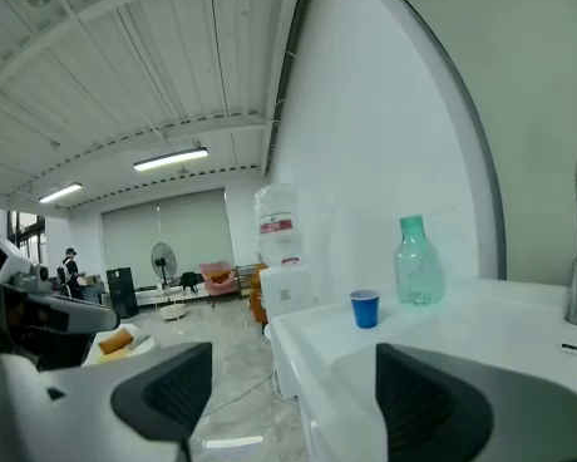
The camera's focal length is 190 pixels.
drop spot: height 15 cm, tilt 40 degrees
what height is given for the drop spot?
the drop spot height is 15 cm.

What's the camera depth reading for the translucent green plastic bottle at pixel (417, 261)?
0.44m

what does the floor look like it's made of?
shiny stone or tile

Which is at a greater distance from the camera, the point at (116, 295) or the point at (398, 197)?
the point at (116, 295)

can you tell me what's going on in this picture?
a gripper is reaching toward a white counter with a blue cup and a clear greenish bottle on it, in a big white room with a water dispenser, a fan, some chairs and a person in the background.

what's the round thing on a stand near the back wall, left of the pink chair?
it's a standing fan.

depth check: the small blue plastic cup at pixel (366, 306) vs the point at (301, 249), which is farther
the point at (301, 249)

